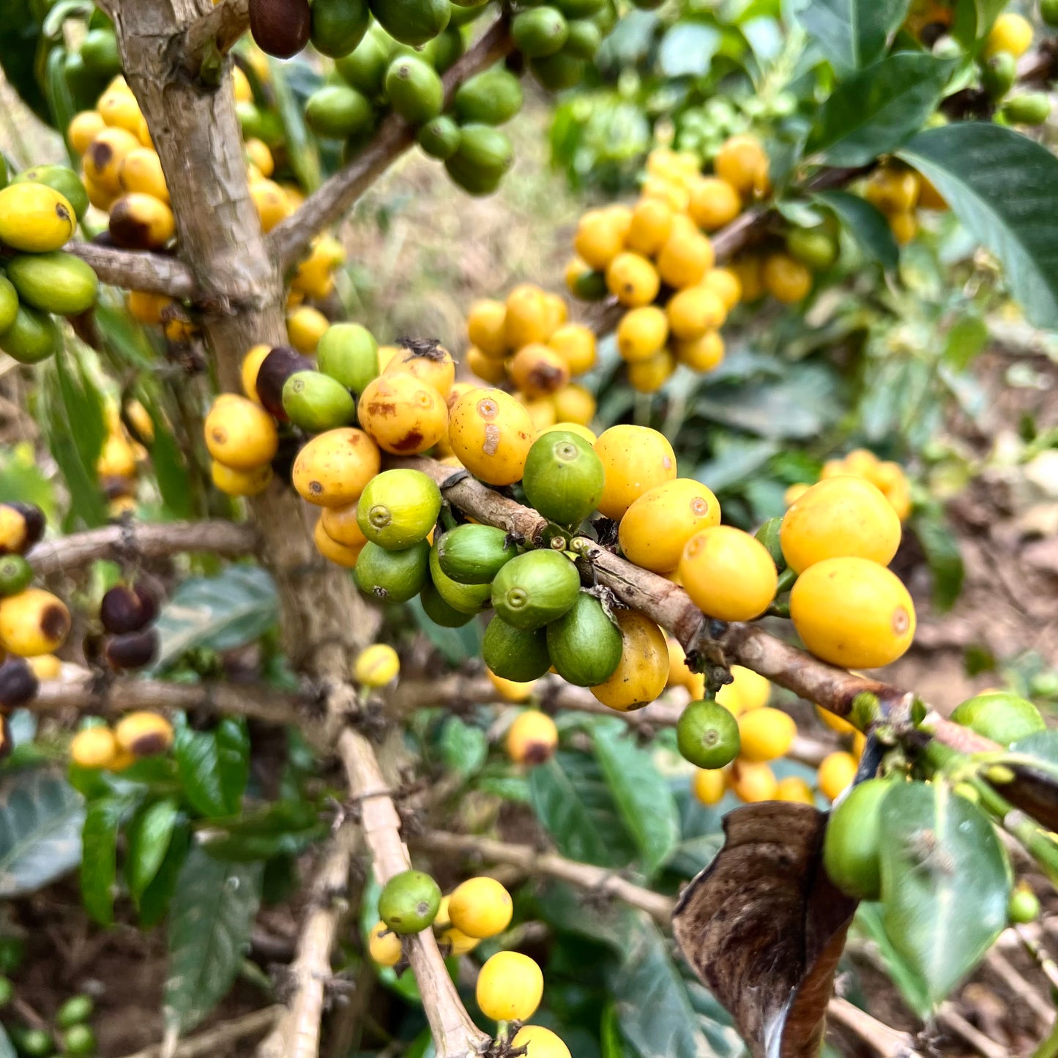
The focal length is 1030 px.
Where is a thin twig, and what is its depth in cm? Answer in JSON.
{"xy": [549, 869], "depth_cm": 27.2}
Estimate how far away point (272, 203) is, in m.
0.234
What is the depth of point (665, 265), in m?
0.259
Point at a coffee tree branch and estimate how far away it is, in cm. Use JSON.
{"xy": [375, 158], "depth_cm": 22.1}
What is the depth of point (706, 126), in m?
0.360
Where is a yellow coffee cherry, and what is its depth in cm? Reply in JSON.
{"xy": [853, 613], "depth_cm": 13.6}
